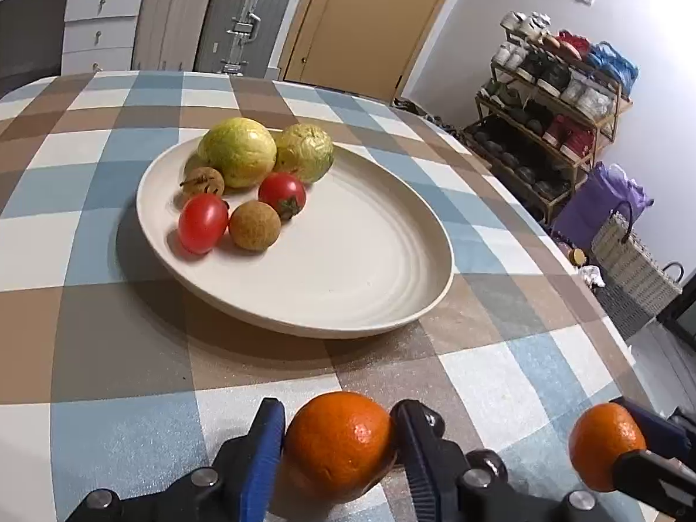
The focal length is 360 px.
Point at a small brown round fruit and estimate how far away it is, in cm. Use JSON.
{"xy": [254, 221], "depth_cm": 21.0}
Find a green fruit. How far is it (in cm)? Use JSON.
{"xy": [237, 147], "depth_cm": 23.3}
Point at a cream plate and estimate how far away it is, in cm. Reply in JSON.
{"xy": [365, 261], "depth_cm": 25.6}
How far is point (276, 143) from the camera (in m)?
0.266
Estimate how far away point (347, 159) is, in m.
0.322
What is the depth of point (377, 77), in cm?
238.4
